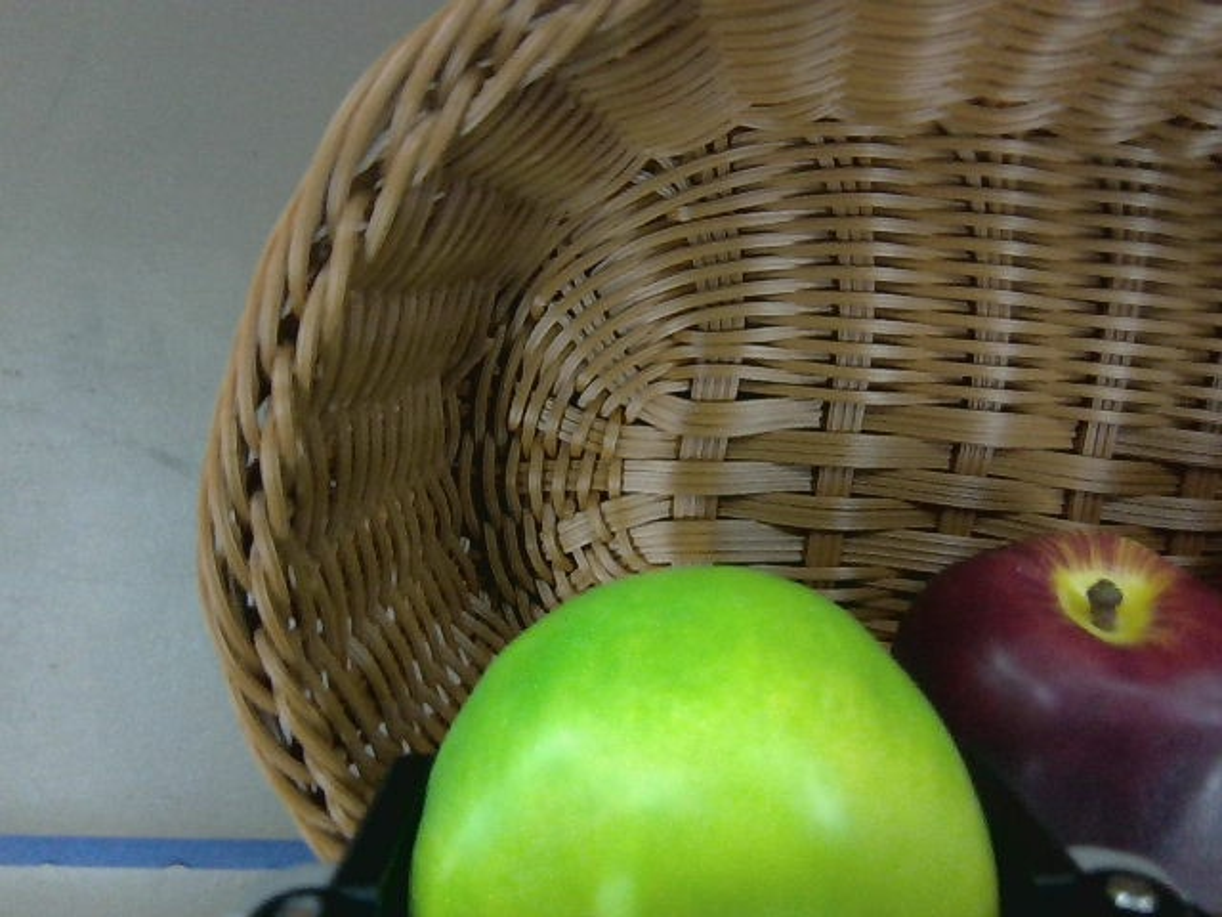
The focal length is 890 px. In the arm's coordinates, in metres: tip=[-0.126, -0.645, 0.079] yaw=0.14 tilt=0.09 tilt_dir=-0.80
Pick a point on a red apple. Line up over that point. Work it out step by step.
Red apple: at (1062, 650)
Where the gripper would land: (646, 628)
Gap right in the picture ≈ 0.082 m
Gap up in the picture ≈ 0.013 m, ignoring height (the point only appears below the landing spot because of the viewpoint)
Picture right, in the arm's axes = (cos(yaw), sin(yaw)) = (cos(0.14), sin(0.14)) = (0.990, 0.140)
Picture up, in the arm's axes = (-sin(yaw), cos(yaw)) = (-0.140, 0.990)
Move = gap right × picture right + gap up × picture up = 0.082 × (0.990, 0.140) + 0.013 × (-0.140, 0.990) = (0.079, 0.024) m
Target = tip + move = (-0.126, -0.645) + (0.079, 0.024) = (-0.047, -0.621) m
Length of the move = √(0.079² + 0.024²) = 0.083 m
Lined up to begin with (within 0.02 m)? 0.083 ≥ 0.02, so no
